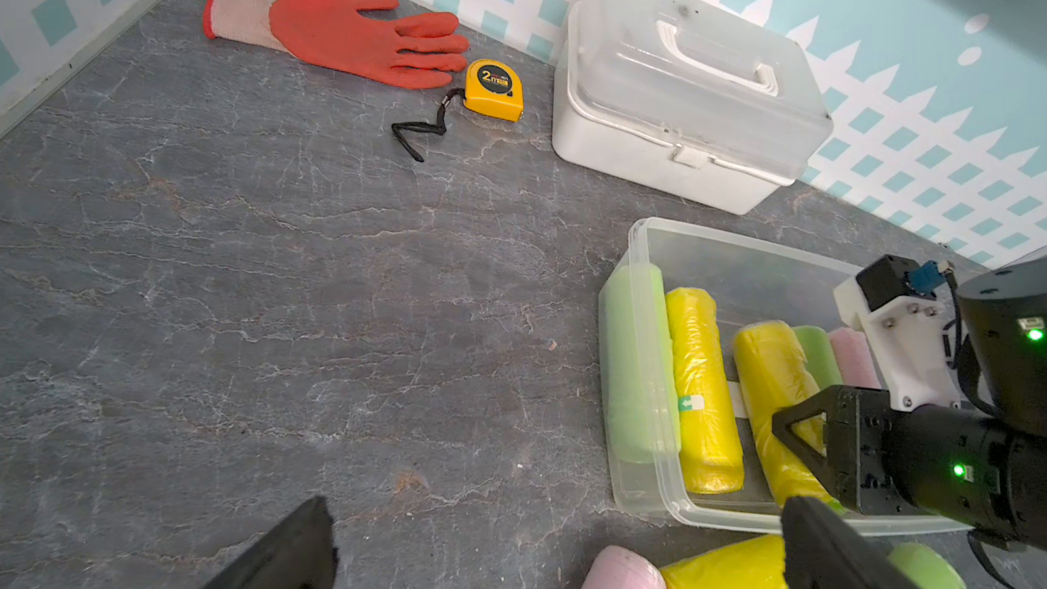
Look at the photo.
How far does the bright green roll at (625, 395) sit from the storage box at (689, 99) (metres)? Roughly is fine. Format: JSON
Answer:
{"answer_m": 0.25}
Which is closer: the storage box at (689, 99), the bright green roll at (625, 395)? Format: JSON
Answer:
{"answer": "bright green roll"}
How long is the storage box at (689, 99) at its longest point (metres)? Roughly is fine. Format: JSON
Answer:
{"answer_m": 0.27}
